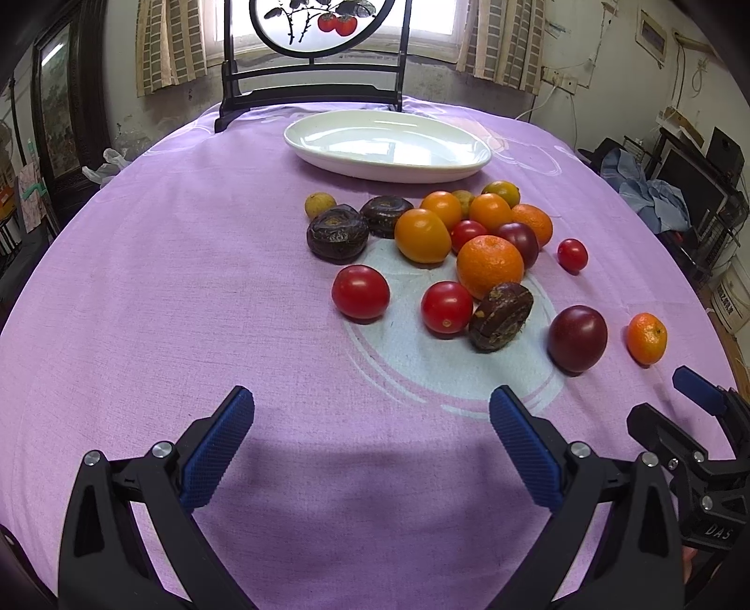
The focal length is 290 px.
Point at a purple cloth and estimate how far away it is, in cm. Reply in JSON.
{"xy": [371, 485], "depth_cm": 10.9}
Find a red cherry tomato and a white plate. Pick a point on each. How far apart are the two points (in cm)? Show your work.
Red cherry tomato: at (446, 301), depth ≈ 14.9 cm
White plate: at (371, 145), depth ≈ 33.5 cm
Gap in the image plane ≈ 21.5 cm
Depth gap = 33.5 - 14.9 = 18.6 cm
Straight-line distance = √(gap in the image plane² + depth gap²) = √(21.5² + 18.6²) = 28.4 cm
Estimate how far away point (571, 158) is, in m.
0.432
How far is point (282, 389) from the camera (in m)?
0.136
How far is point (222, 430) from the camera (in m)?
0.082
